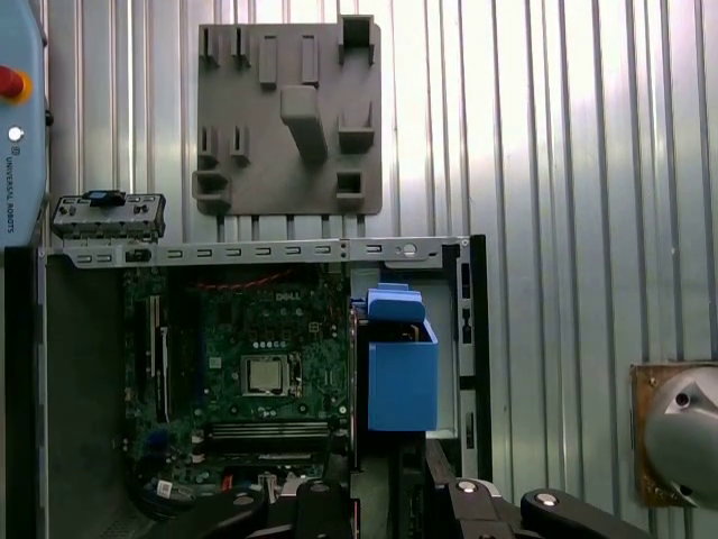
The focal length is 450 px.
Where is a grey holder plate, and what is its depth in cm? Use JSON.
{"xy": [290, 92], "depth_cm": 35.9}
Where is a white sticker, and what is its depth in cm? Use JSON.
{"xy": [163, 485], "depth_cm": 40.7}
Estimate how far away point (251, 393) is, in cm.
47.5
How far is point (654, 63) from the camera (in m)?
0.509
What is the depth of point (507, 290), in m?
0.500
